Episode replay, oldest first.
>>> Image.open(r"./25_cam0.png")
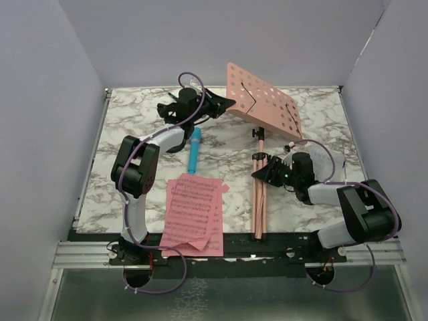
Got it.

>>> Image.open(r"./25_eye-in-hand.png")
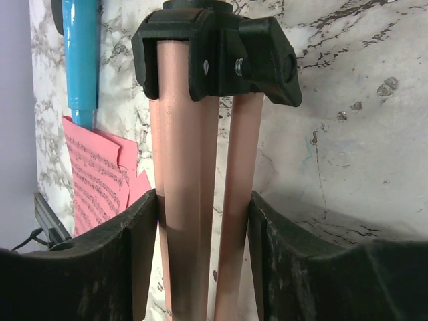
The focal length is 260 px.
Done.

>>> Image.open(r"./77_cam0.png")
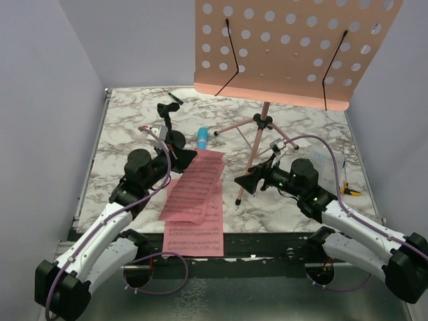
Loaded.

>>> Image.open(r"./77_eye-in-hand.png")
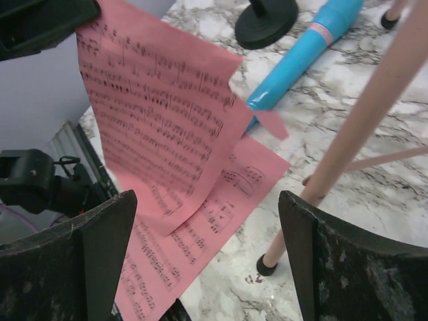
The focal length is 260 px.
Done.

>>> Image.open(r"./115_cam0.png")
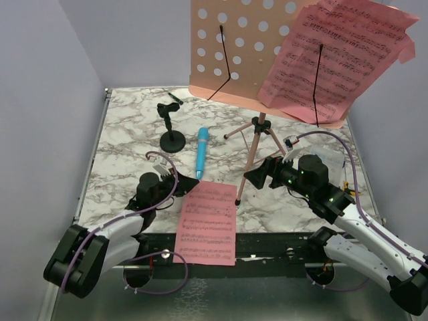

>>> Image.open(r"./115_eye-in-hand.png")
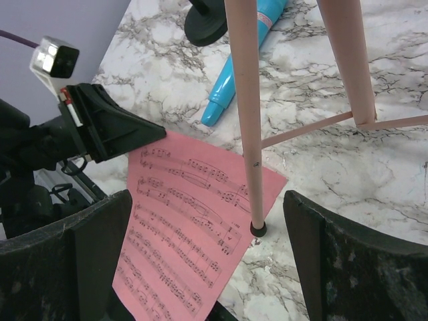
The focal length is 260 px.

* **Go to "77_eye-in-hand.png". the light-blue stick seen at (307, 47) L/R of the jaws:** Right
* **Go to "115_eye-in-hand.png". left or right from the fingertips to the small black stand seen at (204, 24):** Left
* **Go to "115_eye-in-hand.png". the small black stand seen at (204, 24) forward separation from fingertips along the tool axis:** 400mm
